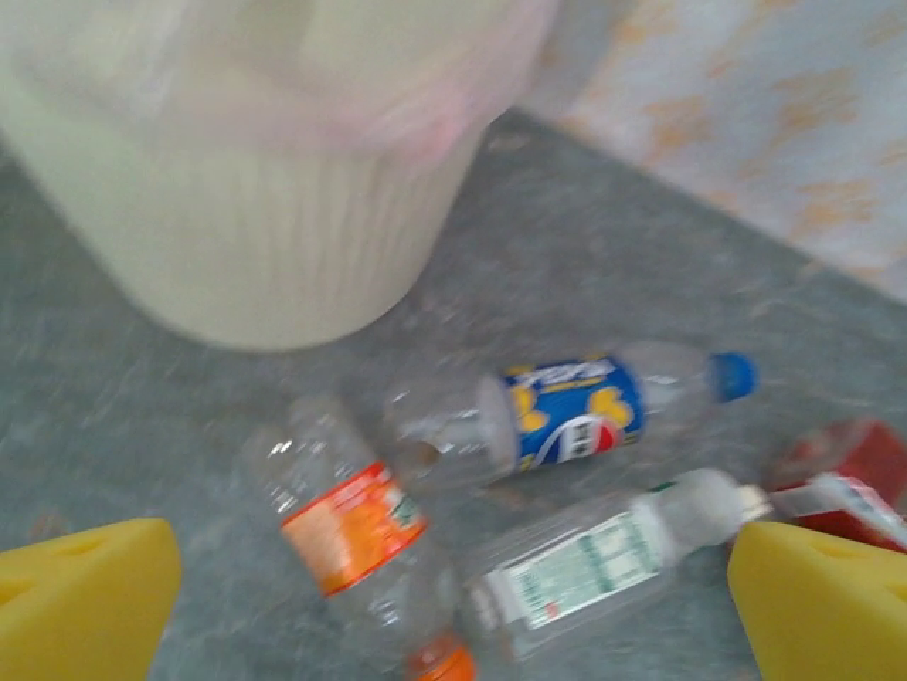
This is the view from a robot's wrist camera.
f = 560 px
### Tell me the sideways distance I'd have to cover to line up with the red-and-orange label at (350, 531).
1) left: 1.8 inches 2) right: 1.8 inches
1)

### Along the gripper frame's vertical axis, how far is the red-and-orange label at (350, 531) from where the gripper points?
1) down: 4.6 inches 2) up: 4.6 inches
1)

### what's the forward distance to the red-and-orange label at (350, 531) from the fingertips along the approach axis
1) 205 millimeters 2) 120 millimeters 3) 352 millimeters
2)

